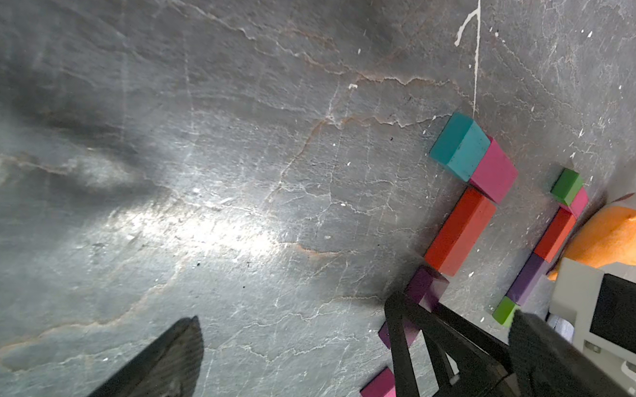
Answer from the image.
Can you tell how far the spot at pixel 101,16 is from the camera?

8.9 centimeters.

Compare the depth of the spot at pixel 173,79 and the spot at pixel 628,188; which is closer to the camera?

The spot at pixel 173,79.

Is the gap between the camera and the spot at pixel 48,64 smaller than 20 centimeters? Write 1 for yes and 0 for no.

1

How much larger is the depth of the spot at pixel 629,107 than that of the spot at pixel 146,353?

25.3 centimeters.

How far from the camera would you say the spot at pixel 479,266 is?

30.1 centimeters.

